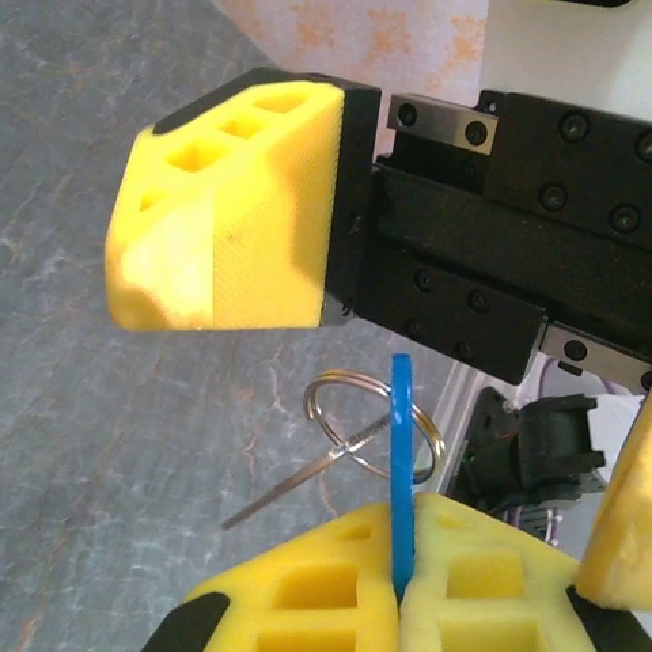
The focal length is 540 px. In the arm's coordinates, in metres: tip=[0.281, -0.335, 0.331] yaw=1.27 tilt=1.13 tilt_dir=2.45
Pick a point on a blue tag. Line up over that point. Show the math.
Blue tag: at (402, 370)
Going straight down, the gripper lands at: (410, 525)
Offset right in the image ≈ -0.024 m
Offset up in the image ≈ 0.010 m
Image right, in the arm's axes = (cos(yaw), sin(yaw)) = (cos(1.27), sin(1.27)) = (0.296, 0.955)
Image up, in the arm's axes = (-sin(yaw), cos(yaw)) = (-0.955, 0.296)
Move = offset right × image right + offset up × image up = -0.024 × (0.296, 0.955) + 0.010 × (-0.955, 0.296) = (-0.017, -0.020) m
Target = tip + move = (0.281, -0.335) + (-0.017, -0.020) = (0.264, -0.355) m
Length of the move = √((-0.017)² + (-0.020)²) = 0.026 m
Lined up already (within 0.02 m)? 0.026 ≥ 0.02, so no
